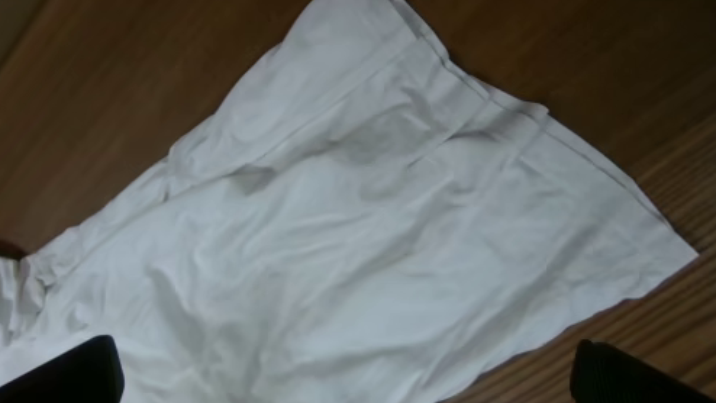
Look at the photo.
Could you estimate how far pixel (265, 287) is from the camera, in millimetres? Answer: 437 mm.
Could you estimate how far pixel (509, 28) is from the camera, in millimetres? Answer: 352 mm.
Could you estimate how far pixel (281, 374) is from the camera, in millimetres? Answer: 439 mm.
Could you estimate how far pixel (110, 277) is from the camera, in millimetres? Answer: 491 mm.
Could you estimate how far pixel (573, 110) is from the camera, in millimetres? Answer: 344 mm.
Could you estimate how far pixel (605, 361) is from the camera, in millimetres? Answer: 86 mm.
